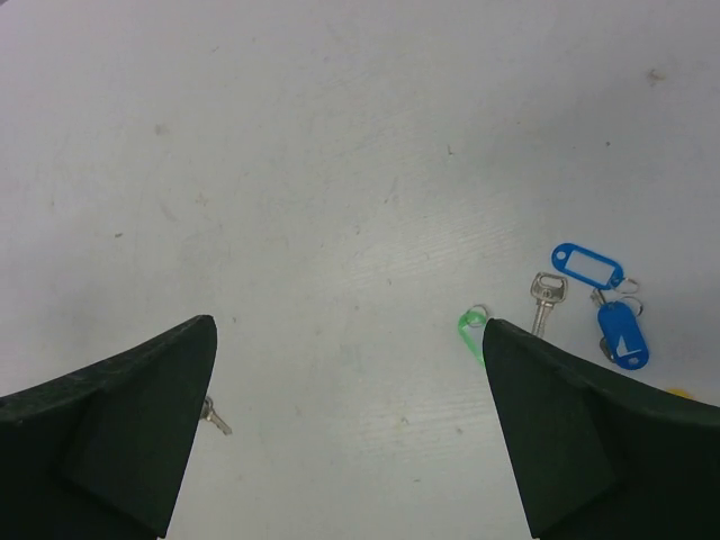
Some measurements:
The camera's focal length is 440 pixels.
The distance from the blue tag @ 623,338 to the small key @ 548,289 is six centimetres.
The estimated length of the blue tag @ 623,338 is five centimetres.
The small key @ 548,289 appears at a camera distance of thirty-three centimetres.
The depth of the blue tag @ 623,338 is thirty centimetres.
